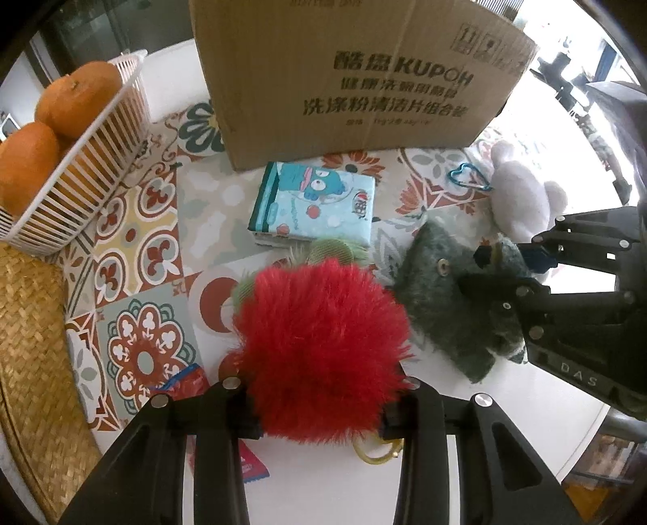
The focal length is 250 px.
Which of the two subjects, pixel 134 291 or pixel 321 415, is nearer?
pixel 321 415

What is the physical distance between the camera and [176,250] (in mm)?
154

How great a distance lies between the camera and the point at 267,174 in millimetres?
145

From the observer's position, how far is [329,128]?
0.489 feet

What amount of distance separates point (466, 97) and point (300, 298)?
190 mm

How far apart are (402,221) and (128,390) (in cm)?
23.9

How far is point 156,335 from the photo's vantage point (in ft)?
0.452

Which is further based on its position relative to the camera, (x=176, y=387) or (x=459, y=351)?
(x=459, y=351)

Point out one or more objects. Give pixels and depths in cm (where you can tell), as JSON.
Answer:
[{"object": "red packet", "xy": [190, 384], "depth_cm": 11.4}, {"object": "blue tissue pack", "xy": [311, 205], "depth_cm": 13.9}, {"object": "fluffy red pom-pom toy", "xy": [323, 355], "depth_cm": 6.8}, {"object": "large KUPOH cardboard box", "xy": [356, 76], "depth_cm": 10.7}, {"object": "woven mat", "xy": [28, 363]}]

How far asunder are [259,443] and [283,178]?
16.7cm

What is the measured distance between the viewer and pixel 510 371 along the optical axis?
15.0 cm

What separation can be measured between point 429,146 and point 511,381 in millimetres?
221

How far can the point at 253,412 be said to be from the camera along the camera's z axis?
6.7cm

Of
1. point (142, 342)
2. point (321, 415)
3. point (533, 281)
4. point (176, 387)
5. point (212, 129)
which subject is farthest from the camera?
point (212, 129)

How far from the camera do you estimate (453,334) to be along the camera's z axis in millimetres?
140

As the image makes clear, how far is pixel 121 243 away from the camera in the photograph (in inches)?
5.95

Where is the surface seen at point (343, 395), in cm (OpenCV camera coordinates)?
(0.7, 3.6, 6.7)

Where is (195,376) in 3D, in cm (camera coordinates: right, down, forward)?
(-7.0, 5.7, 11.7)
